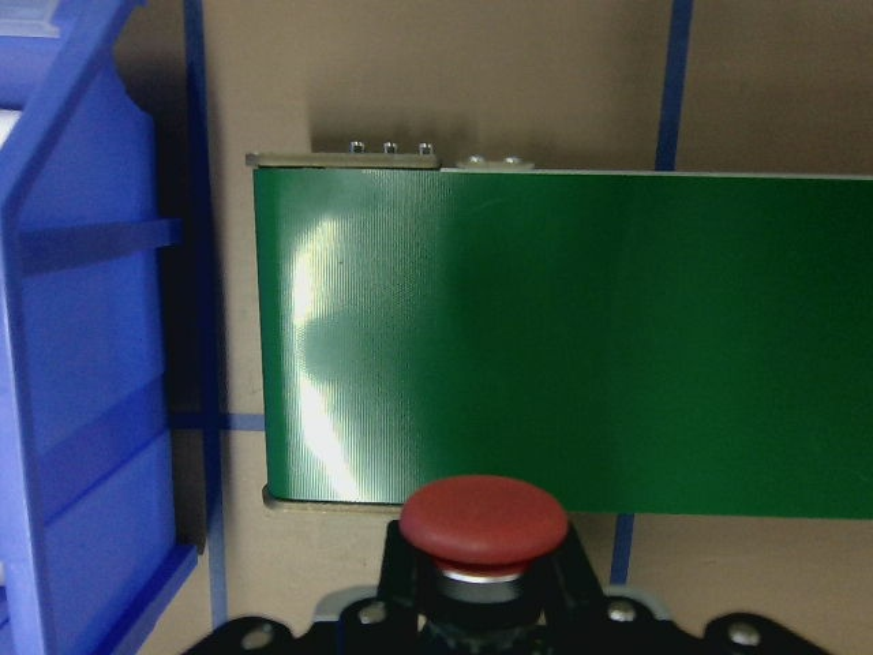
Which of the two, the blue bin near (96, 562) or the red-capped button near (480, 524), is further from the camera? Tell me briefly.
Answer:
Looks like the blue bin.
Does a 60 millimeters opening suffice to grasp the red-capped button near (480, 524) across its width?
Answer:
Yes.
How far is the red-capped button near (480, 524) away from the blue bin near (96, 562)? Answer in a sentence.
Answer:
That's roughly 234 millimeters.
